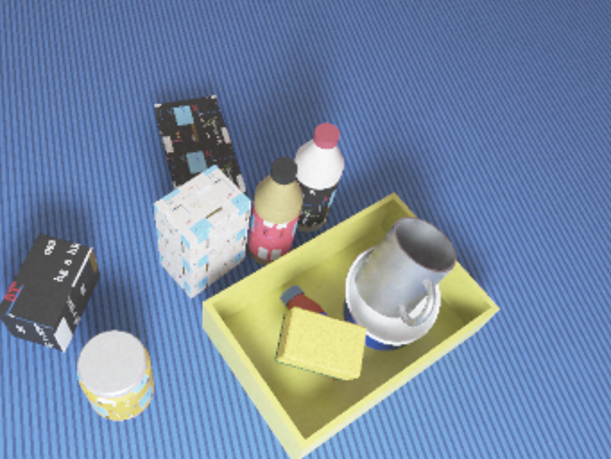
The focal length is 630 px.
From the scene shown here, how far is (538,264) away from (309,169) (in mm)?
375

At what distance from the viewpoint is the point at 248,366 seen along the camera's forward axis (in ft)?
2.278

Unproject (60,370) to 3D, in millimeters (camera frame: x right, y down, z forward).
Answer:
(-295, 170, 733)

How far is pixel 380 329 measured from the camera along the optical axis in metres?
0.792

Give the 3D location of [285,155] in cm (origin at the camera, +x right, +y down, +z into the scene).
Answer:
(-3.0, -11.2, 94.9)

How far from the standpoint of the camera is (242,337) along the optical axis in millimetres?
786

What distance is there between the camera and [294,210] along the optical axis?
74.3 centimetres

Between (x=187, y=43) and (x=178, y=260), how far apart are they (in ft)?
1.484

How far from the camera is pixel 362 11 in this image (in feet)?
3.738

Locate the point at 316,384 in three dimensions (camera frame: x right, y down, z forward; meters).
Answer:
(0.013, 0.191, 0.770)

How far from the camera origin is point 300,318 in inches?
27.66

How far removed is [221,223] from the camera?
0.704m

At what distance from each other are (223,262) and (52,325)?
22.0 cm

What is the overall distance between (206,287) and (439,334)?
0.311 metres

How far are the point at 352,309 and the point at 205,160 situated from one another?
30.1 centimetres

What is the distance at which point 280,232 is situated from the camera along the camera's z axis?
30.37 inches

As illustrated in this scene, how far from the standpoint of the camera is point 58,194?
856mm
